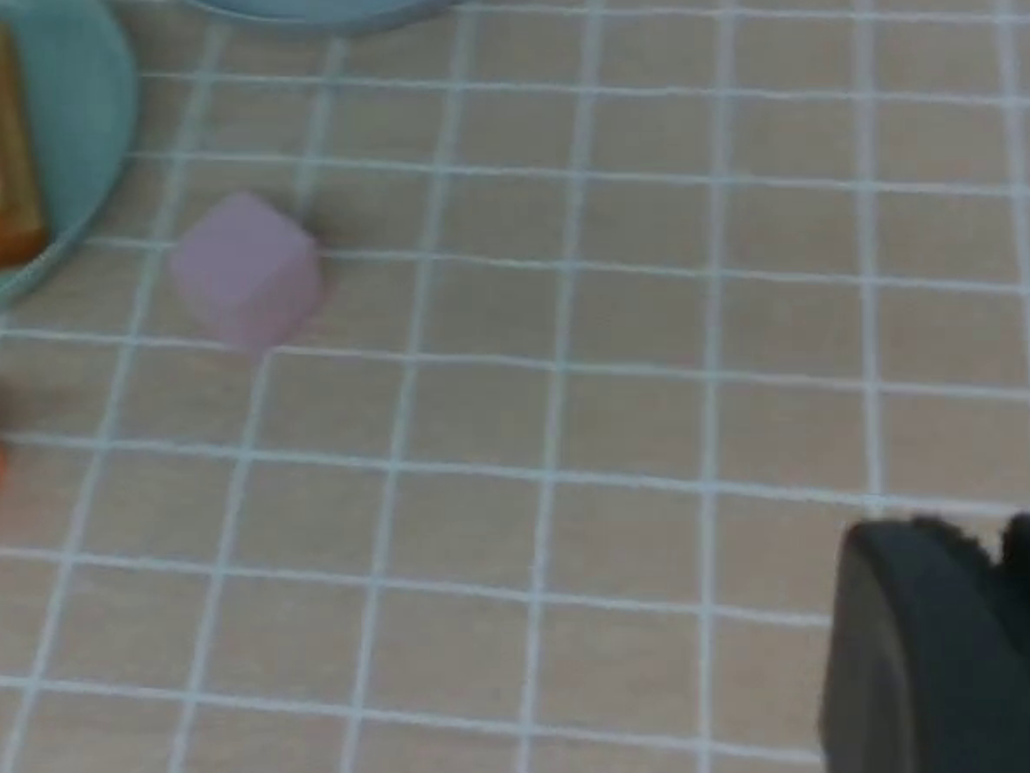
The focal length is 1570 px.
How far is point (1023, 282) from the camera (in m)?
0.50
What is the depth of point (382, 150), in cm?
56.6
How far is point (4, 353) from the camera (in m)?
0.53
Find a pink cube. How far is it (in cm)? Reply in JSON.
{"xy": [247, 257], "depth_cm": 50.1}
